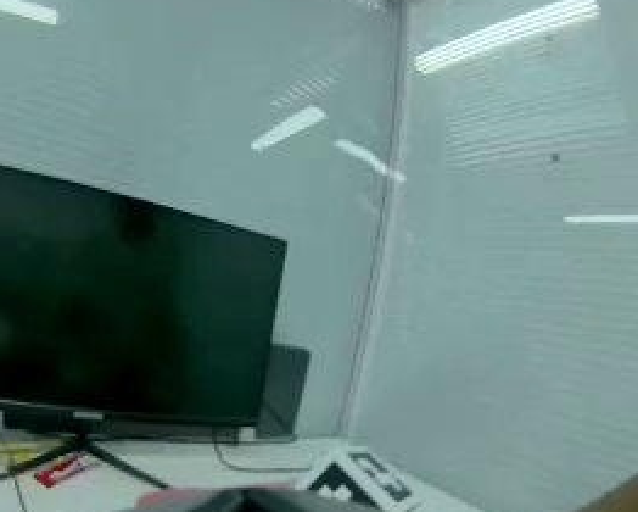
> What is the depth value of the spot at x=290, y=227?
A. 217.8 cm
B. 100.4 cm
B
> Guess how far the spot at x=18, y=352 is from the lens.
A. 42.9 cm
B. 84.9 cm
A
> Measure the spot at x=385, y=32 to the spot at x=283, y=330, straight line.
A. 113.0 cm
B. 76.8 cm
C. 166.2 cm
A
> Tell me if the spot at x=373, y=271 is beyond 65 cm from the camera.
A. Yes
B. No
A
